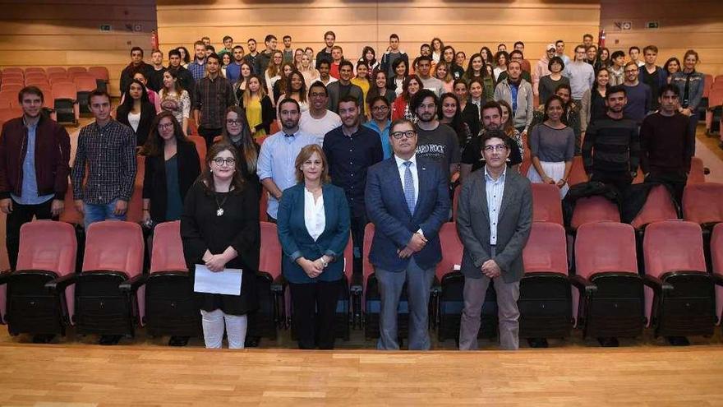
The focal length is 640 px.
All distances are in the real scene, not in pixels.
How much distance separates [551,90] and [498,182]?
3.64 metres

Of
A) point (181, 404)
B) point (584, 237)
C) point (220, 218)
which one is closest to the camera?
point (181, 404)

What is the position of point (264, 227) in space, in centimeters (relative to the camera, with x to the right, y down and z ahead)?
(-62, 15, 416)

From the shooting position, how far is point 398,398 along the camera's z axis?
2.70m

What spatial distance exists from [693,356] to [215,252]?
2407mm

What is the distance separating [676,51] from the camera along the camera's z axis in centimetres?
1198

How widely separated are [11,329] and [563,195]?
13.4ft

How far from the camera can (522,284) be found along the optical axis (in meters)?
3.85

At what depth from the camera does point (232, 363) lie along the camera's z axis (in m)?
3.01

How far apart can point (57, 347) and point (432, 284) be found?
2035 mm

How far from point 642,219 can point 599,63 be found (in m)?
4.46

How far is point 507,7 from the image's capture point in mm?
11547

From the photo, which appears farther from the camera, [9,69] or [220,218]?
[9,69]

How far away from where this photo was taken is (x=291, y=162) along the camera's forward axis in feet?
14.1

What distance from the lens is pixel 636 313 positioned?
3.87 meters

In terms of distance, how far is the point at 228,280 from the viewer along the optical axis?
3.36 meters

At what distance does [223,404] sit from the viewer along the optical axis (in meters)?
2.64

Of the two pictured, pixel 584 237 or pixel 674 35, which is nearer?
pixel 584 237

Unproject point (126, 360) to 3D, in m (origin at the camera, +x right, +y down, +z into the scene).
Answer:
(-1.11, 0.74, 3.04)

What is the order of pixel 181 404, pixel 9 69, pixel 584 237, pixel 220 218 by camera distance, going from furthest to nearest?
1. pixel 9 69
2. pixel 584 237
3. pixel 220 218
4. pixel 181 404

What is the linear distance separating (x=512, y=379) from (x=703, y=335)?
1.77 m

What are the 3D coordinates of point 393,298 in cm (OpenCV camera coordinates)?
(18, 52, 357)

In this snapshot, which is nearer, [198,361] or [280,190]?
[198,361]
